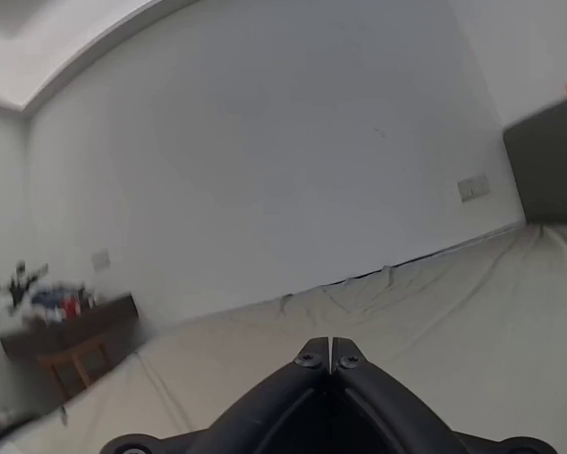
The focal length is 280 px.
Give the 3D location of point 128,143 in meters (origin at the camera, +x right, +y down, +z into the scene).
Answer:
(-0.953, -0.484, 1.536)

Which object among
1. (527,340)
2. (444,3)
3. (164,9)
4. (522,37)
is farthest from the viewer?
(164,9)

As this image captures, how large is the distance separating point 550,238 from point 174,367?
1.463 m

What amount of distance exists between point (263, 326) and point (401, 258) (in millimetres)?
696

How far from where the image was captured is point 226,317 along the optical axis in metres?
1.342

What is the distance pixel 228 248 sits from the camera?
4.694ft

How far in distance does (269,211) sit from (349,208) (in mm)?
376

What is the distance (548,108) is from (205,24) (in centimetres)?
182.4

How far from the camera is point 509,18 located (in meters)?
0.751

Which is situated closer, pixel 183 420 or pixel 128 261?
pixel 183 420

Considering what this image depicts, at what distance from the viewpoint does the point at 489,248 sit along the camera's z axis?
96.6cm

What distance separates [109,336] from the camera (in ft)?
4.277

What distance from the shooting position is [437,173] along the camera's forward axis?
118.3 cm

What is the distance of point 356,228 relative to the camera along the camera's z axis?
1.288 m

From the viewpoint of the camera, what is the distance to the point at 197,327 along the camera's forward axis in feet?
4.370

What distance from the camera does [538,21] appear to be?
597 millimetres

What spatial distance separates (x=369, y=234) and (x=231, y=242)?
674 mm

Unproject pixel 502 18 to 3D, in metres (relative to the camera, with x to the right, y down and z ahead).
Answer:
(0.963, -0.972, 0.794)

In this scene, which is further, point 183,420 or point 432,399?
point 183,420

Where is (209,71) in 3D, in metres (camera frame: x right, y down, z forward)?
(-0.435, -0.842, 1.400)

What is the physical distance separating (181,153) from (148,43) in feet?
2.800

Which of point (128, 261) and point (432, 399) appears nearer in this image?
point (432, 399)

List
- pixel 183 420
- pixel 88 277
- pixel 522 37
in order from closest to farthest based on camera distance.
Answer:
pixel 183 420
pixel 522 37
pixel 88 277
